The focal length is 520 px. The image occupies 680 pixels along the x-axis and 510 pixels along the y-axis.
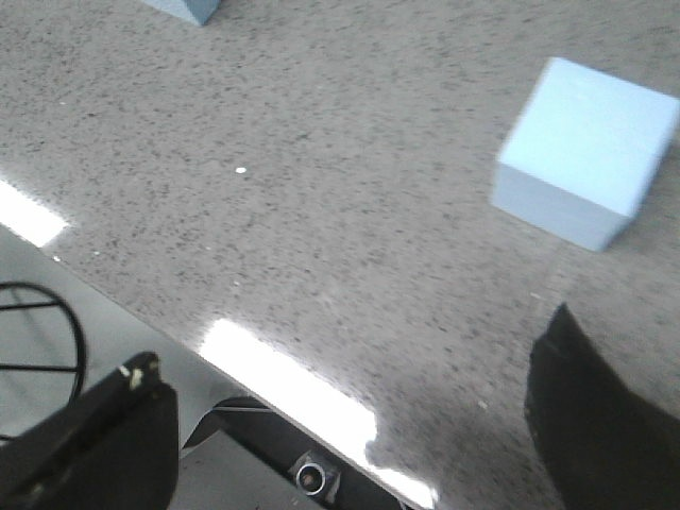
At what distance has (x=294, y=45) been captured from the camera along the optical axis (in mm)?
355

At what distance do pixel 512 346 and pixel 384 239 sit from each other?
0.090 m

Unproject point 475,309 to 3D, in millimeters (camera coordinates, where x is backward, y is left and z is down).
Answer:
(-282, -75, 36)

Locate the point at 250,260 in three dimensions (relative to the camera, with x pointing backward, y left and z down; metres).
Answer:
(-0.317, 0.053, 0.011)

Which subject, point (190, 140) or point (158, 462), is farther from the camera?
point (190, 140)

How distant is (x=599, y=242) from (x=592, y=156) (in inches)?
2.04

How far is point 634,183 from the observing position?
23.0 centimetres

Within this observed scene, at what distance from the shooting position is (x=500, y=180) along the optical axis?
26.2cm

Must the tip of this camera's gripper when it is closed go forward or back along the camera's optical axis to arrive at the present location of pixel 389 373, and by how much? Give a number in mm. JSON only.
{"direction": "forward", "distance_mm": 165}

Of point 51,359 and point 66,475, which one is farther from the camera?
point 51,359

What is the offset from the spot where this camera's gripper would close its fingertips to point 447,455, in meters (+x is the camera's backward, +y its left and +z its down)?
(-0.148, -0.053, 0.075)

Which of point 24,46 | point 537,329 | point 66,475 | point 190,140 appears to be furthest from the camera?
point 24,46

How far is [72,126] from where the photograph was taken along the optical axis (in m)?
0.376

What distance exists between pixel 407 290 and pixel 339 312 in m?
0.040

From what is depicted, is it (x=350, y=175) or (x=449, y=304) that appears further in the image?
(x=350, y=175)

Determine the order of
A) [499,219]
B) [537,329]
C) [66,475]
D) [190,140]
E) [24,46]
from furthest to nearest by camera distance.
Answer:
[24,46]
[190,140]
[499,219]
[537,329]
[66,475]

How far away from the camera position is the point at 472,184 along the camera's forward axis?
0.991 ft

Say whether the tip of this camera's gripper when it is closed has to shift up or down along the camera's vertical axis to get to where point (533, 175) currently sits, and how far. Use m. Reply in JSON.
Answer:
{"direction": "up", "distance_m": 0.063}

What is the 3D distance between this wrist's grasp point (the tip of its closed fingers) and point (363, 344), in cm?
17.4

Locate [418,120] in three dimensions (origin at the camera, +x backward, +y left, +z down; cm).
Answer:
(-31.9, -4.9, -7.4)

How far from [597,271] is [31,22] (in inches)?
17.47

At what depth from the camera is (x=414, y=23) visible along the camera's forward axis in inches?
13.35

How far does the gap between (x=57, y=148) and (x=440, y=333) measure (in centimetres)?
29.3

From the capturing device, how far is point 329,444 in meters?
0.278

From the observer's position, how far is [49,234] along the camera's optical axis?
353mm

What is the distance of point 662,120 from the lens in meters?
0.236

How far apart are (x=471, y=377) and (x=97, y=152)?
285 mm
